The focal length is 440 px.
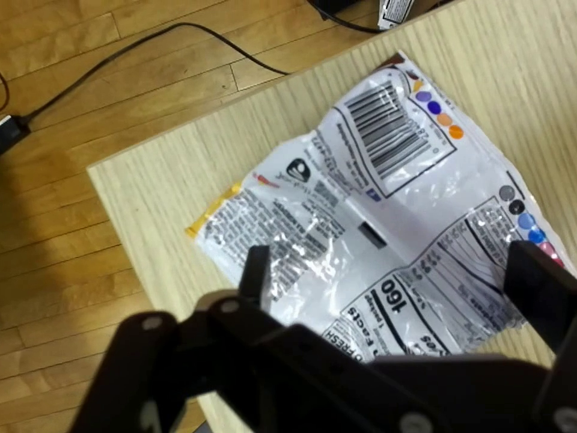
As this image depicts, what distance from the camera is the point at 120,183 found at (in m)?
0.208

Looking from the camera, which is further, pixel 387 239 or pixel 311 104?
pixel 311 104

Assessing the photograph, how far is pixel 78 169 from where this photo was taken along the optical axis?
99.0cm

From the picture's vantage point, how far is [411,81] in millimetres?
158

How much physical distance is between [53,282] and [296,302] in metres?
1.042

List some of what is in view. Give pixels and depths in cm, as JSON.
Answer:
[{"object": "silver-white snack packet", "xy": [362, 205], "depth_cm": 15.5}]

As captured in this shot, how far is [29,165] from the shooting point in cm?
100.3

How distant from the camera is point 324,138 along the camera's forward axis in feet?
0.518

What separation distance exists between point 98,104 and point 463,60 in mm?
933

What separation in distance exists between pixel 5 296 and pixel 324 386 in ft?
3.974

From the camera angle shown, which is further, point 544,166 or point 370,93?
point 544,166

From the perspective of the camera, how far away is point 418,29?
0.585 feet

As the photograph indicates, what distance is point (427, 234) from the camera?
153 millimetres

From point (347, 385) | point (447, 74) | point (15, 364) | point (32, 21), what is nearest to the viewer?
point (347, 385)

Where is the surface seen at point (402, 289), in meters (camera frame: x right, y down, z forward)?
(0.041, 0.026, 0.156)

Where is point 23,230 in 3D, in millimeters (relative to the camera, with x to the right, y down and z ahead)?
(-605, 32, 1032)

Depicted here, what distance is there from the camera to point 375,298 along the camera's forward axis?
160 millimetres

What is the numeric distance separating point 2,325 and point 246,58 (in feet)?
2.810
